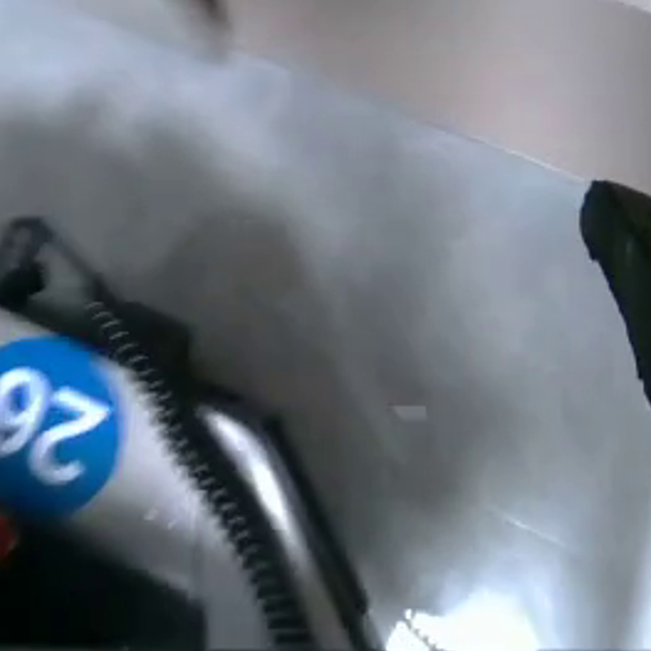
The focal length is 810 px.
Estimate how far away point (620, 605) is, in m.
0.598
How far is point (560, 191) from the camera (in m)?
0.630
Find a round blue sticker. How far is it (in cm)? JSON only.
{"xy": [38, 417], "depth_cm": 47.2}
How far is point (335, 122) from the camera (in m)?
0.668
